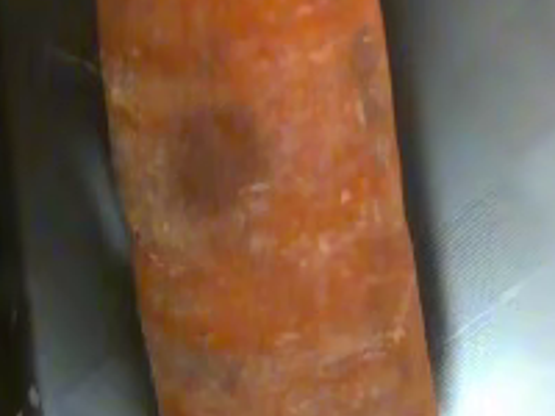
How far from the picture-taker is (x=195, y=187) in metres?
0.07

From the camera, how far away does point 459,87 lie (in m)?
0.08

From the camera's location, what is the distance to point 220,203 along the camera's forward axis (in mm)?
69

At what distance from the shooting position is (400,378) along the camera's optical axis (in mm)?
77

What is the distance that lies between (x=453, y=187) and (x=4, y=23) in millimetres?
43

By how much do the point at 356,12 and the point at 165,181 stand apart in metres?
0.02

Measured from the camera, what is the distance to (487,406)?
4.03 inches

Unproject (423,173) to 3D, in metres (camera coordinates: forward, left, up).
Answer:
(0.085, -0.014, 0.003)

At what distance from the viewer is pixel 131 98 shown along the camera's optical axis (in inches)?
2.74

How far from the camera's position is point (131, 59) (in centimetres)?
6.8

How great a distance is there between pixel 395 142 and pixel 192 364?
0.03 m

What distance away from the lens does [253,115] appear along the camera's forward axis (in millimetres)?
67

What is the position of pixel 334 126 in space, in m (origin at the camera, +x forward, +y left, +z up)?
(0.069, -0.004, 0.006)

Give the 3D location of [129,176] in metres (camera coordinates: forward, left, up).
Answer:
(0.073, 0.012, 0.003)

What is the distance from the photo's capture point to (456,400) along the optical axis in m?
0.10

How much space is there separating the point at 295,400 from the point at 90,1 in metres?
0.04

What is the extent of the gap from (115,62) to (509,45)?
3.5cm
